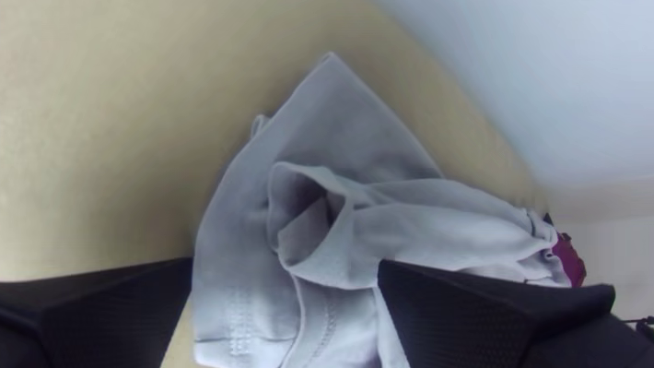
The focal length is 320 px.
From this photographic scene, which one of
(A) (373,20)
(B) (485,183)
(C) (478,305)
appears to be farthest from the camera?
(B) (485,183)

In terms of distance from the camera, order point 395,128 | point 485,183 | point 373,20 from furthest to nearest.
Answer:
point 485,183, point 373,20, point 395,128

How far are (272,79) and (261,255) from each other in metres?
0.089

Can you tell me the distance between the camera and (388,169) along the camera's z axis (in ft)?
0.579

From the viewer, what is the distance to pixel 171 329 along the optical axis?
84 mm

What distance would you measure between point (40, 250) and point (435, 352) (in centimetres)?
13.0

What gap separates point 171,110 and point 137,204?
0.041m

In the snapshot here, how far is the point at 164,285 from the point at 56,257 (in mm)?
46

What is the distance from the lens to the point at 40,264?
7.3 cm

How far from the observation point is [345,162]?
153 millimetres

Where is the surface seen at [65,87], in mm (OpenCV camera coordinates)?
(-96, -37, 85)

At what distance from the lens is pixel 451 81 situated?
31.8cm

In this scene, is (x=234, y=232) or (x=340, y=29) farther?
(x=340, y=29)

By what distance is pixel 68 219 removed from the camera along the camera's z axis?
83 mm

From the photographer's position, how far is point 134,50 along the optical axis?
4.13 inches

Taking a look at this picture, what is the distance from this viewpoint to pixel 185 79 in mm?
121

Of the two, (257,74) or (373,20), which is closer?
(257,74)

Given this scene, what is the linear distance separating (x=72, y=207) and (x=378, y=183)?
0.137 m

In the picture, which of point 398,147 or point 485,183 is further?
point 485,183

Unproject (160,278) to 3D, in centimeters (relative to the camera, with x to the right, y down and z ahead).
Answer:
(-4.5, 2.7, 7.6)

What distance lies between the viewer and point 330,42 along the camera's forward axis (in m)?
0.187

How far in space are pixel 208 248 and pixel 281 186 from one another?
3.6 cm

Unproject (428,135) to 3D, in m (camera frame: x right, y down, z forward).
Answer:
(0.086, -0.041, 0.256)
